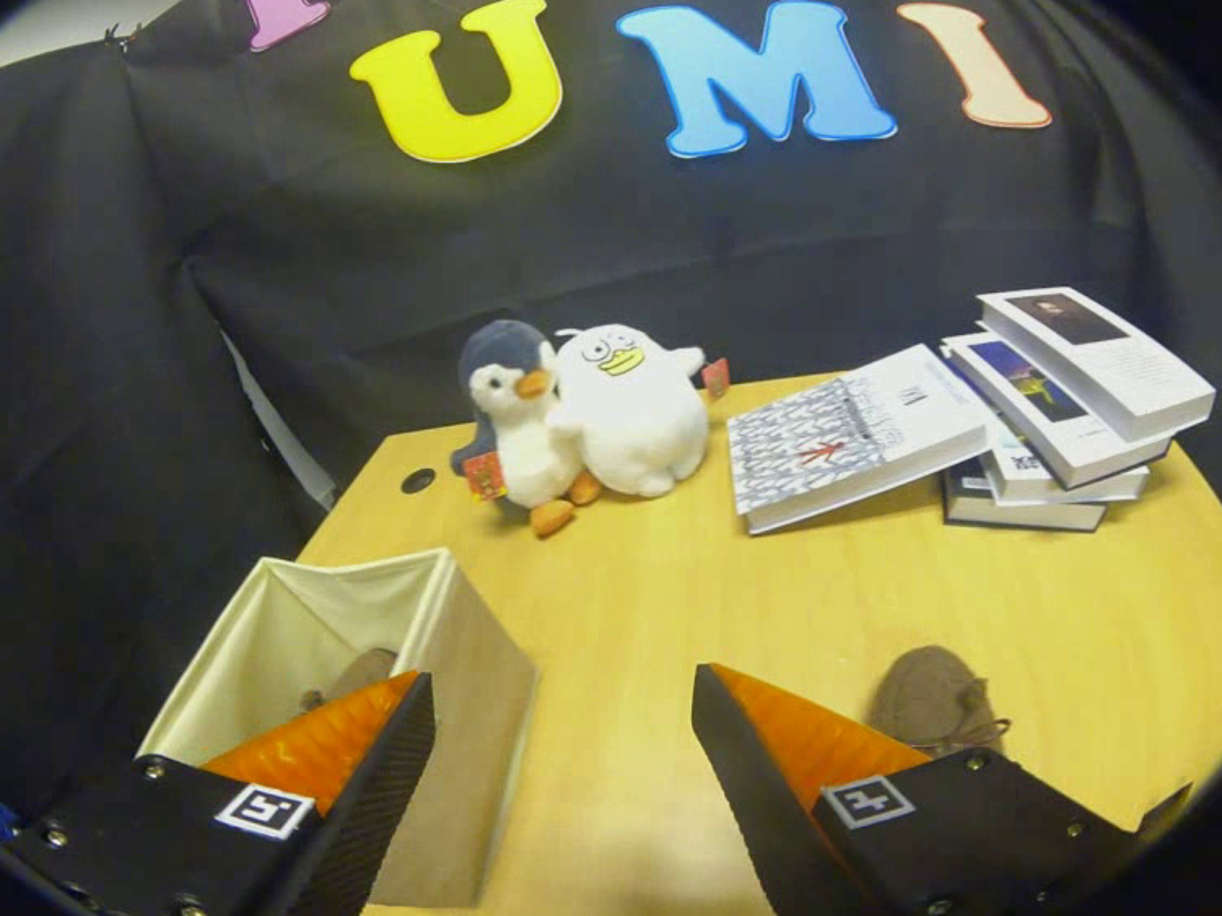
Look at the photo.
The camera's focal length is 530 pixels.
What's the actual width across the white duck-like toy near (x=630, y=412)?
15.2 cm
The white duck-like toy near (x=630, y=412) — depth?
50.8 cm
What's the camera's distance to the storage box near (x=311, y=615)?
39.1 cm
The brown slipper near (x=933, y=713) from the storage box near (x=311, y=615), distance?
45.5 cm
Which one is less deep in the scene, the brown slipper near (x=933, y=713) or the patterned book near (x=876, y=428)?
the brown slipper
